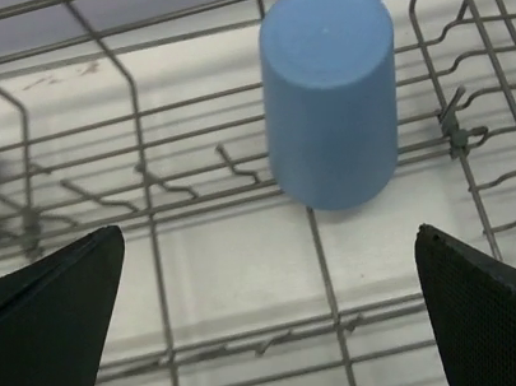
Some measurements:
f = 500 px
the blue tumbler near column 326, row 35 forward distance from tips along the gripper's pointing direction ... 10.8 centimeters.
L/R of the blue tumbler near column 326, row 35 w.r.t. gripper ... Right.
